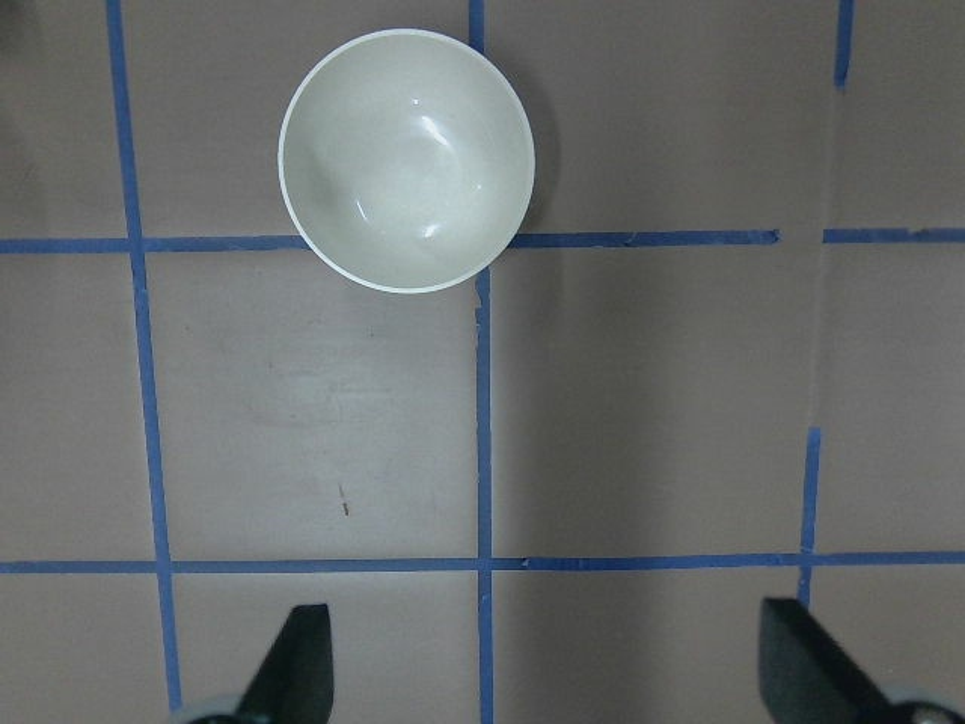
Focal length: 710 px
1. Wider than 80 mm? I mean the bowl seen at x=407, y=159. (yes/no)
Yes
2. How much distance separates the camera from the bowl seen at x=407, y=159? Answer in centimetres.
Roughly 47.9 cm
